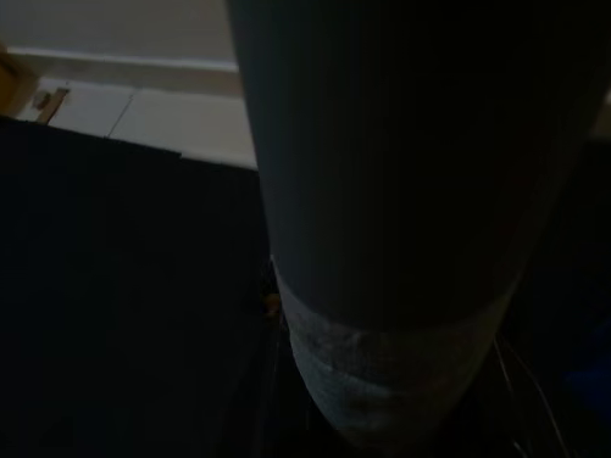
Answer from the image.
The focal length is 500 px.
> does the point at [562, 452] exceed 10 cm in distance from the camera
no
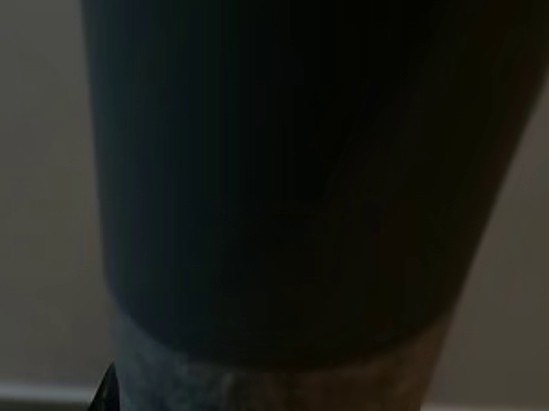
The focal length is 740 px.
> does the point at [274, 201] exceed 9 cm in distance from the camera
no
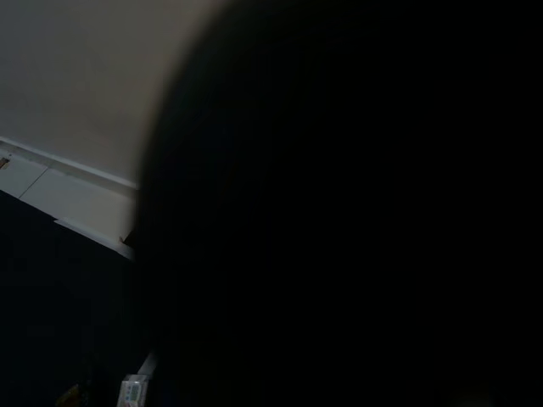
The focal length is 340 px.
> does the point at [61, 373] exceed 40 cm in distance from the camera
yes
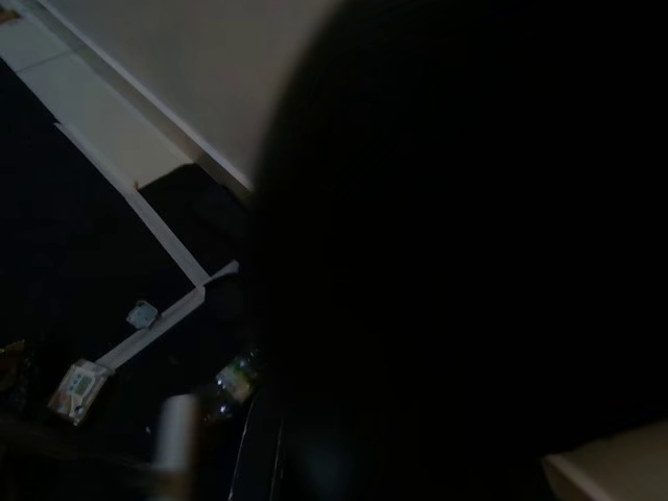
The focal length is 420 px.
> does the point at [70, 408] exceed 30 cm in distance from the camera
yes
